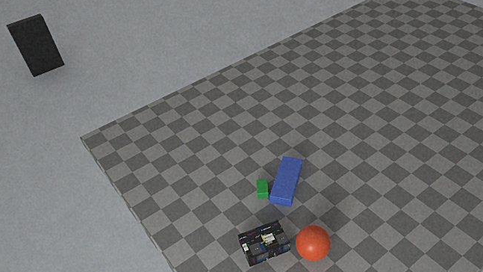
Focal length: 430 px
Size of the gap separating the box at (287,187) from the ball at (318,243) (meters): 0.085
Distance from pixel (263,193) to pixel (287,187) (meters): 0.054
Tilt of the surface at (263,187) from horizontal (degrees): 1
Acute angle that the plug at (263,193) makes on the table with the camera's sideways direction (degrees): 89
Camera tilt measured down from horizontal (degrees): 43
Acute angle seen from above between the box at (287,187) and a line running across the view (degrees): 72
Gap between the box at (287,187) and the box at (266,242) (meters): 0.056
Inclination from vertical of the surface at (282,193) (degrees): 90
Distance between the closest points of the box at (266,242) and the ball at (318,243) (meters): 0.011
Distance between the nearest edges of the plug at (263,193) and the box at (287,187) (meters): 0.006
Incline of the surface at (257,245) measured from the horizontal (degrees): 0
